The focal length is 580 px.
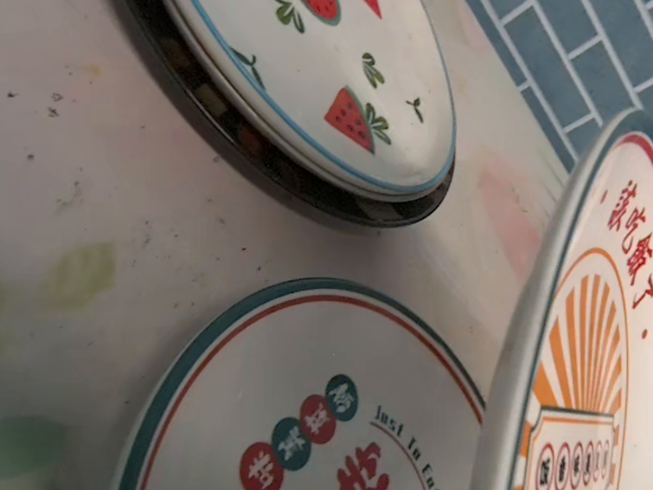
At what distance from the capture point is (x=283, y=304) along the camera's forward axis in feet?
0.749

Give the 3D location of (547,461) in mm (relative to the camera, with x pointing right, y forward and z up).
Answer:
(49, 118, -45)

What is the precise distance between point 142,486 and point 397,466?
119 millimetres

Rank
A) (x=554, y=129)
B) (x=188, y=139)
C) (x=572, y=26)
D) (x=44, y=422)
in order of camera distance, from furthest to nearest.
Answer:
1. (x=554, y=129)
2. (x=572, y=26)
3. (x=188, y=139)
4. (x=44, y=422)

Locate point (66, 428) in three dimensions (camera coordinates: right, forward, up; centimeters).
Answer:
(-7.4, 19.3, -5.2)

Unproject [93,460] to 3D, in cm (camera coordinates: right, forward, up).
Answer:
(-6.7, 19.4, -6.2)

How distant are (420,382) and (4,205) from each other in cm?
17.3

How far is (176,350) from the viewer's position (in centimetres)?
22.4

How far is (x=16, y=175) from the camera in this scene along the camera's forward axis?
21.4 cm

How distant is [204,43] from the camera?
23.3 centimetres

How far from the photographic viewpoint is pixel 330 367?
24.5cm

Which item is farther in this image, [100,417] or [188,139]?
[188,139]

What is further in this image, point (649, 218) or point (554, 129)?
point (554, 129)

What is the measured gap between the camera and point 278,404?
0.225 metres

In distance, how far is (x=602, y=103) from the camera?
22.49 inches

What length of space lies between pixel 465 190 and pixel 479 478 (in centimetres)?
36.2

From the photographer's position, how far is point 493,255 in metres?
0.412

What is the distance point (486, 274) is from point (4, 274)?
0.931 ft

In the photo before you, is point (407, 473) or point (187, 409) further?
point (407, 473)

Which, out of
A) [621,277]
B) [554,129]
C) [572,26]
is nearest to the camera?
[621,277]

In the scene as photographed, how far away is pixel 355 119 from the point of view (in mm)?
299

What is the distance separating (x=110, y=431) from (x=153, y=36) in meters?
0.130

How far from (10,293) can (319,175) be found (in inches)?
4.89
